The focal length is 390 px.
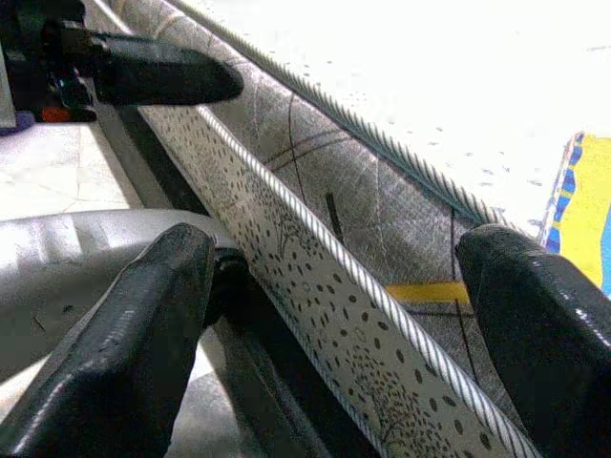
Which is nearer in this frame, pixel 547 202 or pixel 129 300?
pixel 129 300

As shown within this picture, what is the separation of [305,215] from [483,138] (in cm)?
11.7

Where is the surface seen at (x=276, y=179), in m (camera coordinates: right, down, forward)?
(-0.022, -0.034, 0.282)

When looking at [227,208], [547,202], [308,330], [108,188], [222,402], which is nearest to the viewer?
[547,202]

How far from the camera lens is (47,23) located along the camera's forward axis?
18.0 centimetres

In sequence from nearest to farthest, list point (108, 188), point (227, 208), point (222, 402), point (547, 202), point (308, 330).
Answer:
1. point (547, 202)
2. point (308, 330)
3. point (227, 208)
4. point (222, 402)
5. point (108, 188)

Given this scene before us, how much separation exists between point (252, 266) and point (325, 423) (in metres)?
0.15

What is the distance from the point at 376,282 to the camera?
211 millimetres

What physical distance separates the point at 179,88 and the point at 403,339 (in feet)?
0.57

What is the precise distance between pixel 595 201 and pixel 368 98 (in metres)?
0.14

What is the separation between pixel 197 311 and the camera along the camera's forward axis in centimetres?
8.5

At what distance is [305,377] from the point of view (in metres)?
0.34

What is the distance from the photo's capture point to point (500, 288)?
0.08 m

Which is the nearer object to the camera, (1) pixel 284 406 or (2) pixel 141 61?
(2) pixel 141 61

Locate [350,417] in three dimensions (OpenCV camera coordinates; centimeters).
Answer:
(3.5, 15.5, 31.4)

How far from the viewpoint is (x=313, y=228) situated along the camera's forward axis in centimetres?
25.1

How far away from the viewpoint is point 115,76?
0.18 m

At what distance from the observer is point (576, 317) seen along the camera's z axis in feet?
0.20

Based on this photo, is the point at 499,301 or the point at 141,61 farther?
the point at 141,61

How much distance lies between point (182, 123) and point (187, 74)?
26.0 cm

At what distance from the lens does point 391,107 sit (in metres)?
0.25

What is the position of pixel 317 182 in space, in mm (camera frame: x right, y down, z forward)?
(7, -28, 247)

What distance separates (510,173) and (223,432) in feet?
1.56
